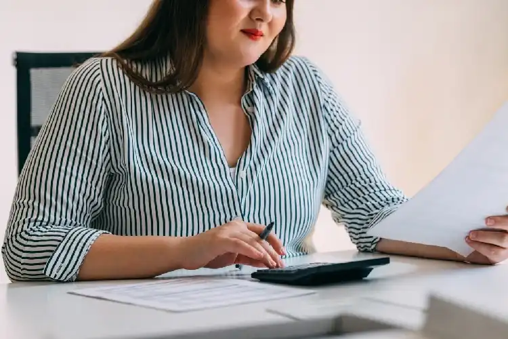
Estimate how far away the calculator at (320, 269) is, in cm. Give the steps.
Edges: (251, 274), (389, 263)
Real span: about 20.5 cm
Span in the image = sqrt((389 - 251)^2 + (274 - 263)^2) = 138 px
Focal length: about 1360 px
Distance = focal length * real span / span in the image = 1360 * 20.5 / 138 = 202.0 cm
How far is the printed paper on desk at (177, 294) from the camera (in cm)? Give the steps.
Edges: (69, 293), (313, 291)
Real span: about 34.6 cm
Span in the image = sqrt((313 - 69)^2 + (293 - 291)^2) = 244 px
Distance = focal length * real span / span in the image = 1360 * 34.6 / 244 = 192.9 cm
